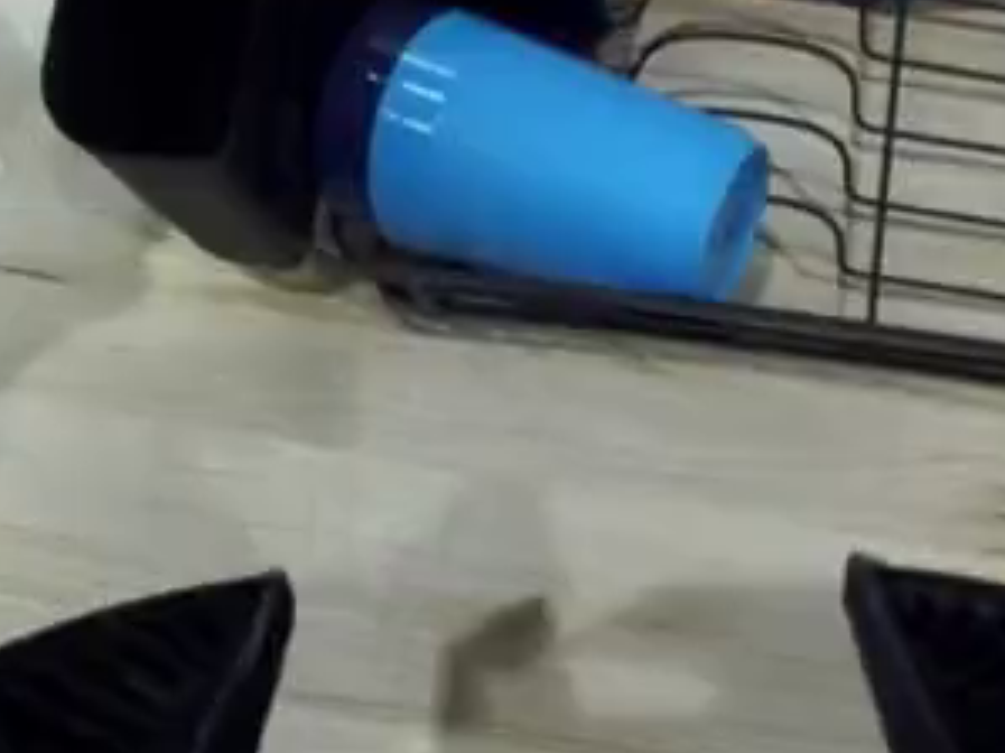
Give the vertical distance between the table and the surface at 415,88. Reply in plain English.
Its height is 99 mm.

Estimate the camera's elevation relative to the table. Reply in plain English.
The camera is at 432 mm.

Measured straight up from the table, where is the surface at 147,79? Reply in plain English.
It's 85 mm up.

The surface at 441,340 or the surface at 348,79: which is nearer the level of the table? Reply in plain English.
It's the surface at 441,340.

